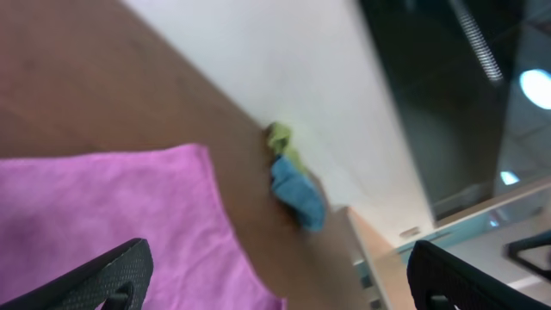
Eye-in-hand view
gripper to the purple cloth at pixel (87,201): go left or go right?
Pretty sure it's left.
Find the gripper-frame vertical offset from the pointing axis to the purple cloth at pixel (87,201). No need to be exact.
Go 8 centimeters down.
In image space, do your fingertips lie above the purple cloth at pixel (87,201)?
No.
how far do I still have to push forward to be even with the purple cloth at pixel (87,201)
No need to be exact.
Still 14 centimeters.
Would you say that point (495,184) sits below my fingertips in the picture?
No.
